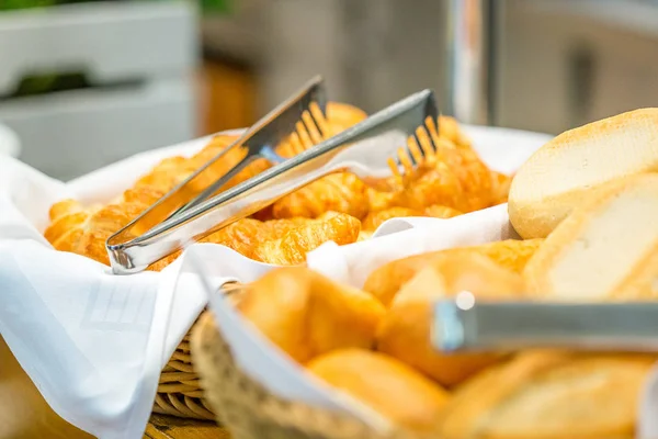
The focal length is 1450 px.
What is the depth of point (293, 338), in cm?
66.7
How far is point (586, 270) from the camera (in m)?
0.677
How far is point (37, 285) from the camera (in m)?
0.790
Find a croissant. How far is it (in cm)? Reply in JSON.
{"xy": [95, 222], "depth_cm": 87.7}
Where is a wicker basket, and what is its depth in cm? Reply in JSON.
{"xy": [181, 386], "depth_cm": 78.6}
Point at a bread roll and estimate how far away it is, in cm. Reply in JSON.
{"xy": [416, 263], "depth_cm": 71.4}
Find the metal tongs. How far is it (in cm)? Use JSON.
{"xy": [295, 172], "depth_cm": 82.3}
